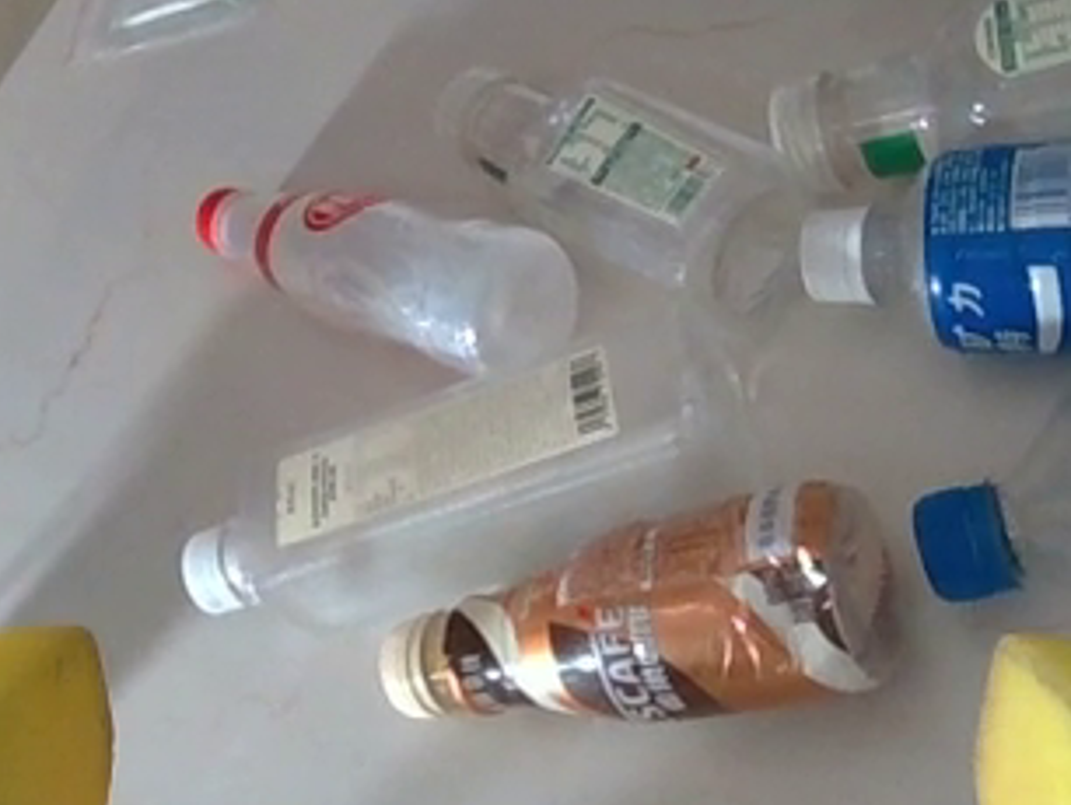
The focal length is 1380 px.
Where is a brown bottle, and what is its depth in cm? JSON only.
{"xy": [638, 645], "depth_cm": 38.2}
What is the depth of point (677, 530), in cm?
39.2
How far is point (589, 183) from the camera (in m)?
0.474
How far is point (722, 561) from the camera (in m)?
0.376
